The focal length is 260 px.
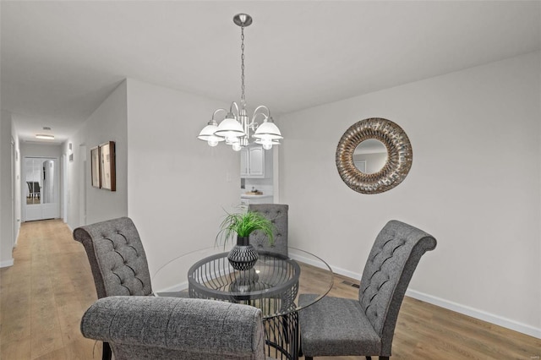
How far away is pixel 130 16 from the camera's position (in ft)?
5.58

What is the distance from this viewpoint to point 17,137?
595 cm

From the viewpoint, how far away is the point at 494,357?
6.47 ft

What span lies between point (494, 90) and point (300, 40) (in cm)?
191

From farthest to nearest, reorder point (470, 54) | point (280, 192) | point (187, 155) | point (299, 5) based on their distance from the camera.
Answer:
point (280, 192)
point (187, 155)
point (470, 54)
point (299, 5)

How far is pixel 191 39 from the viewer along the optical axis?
6.51ft

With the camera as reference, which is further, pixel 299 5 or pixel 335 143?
pixel 335 143

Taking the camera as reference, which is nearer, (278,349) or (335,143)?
(278,349)

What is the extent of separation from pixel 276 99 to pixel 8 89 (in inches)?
126

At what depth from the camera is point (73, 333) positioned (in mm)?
2270

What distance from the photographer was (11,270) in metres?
3.76

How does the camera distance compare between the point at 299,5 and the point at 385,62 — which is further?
the point at 385,62

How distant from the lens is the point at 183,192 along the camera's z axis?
3.19 m

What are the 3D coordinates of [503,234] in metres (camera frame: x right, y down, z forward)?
(2.13, 0.50, 2.40)

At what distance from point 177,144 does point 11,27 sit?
1624 millimetres

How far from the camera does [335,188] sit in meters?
3.66

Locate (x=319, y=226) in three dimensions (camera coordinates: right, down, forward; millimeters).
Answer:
(720, 683, 3895)

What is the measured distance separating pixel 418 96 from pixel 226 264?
2.66m

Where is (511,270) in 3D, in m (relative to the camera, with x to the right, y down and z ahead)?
(2.16, 0.81, 2.35)

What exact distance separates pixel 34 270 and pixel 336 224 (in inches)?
171

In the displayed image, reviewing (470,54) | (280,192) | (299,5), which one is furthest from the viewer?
(280,192)

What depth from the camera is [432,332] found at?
7.52ft

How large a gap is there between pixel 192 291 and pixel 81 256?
13.1 ft
